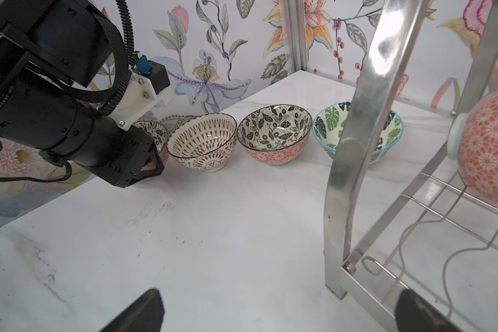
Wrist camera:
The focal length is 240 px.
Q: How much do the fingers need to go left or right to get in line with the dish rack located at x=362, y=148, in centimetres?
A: About 4.8 cm right.
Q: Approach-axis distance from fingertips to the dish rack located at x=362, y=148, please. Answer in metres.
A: 0.069 m more.
